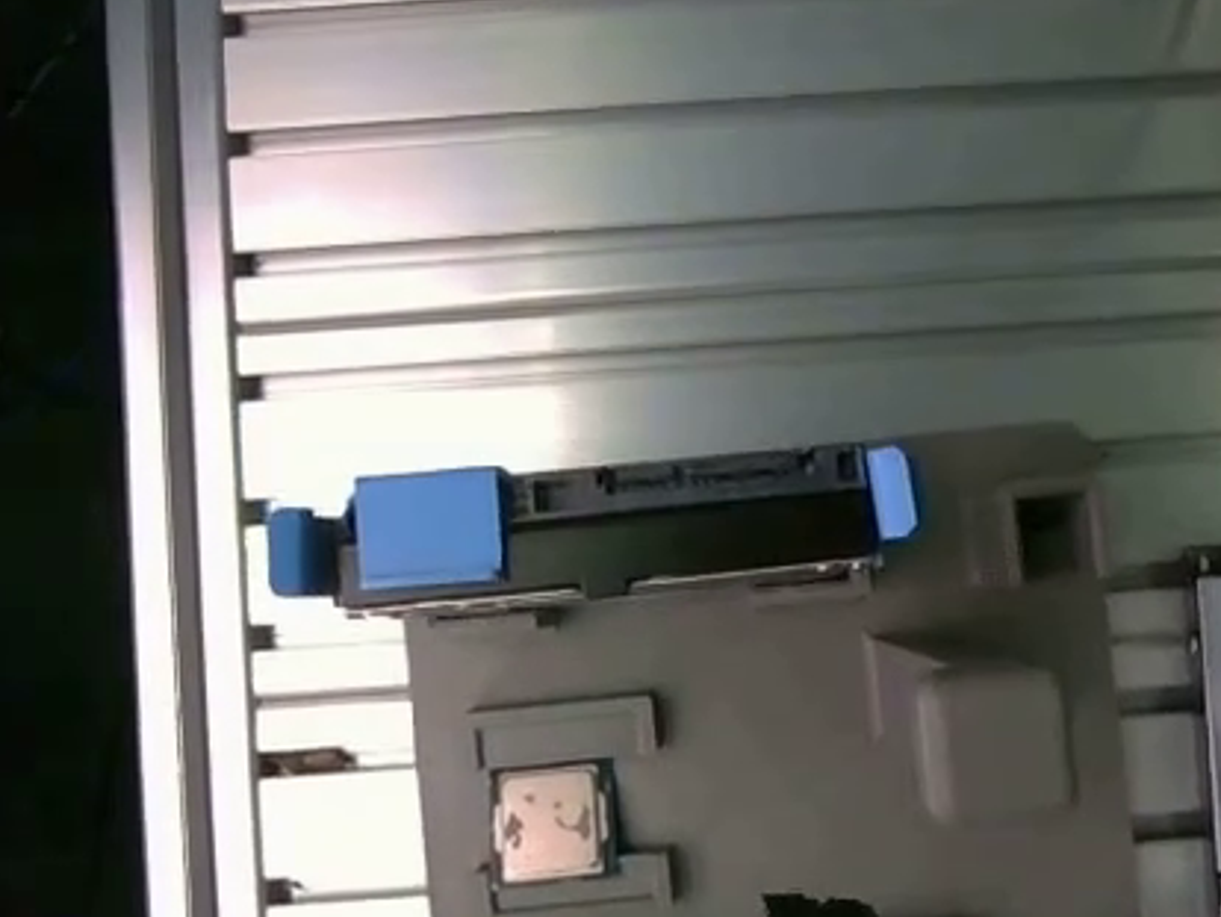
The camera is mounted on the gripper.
check: width of the square chip < 8.8 centimetres? Format: JSON

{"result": true}

camera to the square chip distance pls
Report lengths in centimetres. Format: JSON

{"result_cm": 34.8}

Which one is more distant from the lens: the grey holder or the disk? Format: JSON

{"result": "grey holder"}

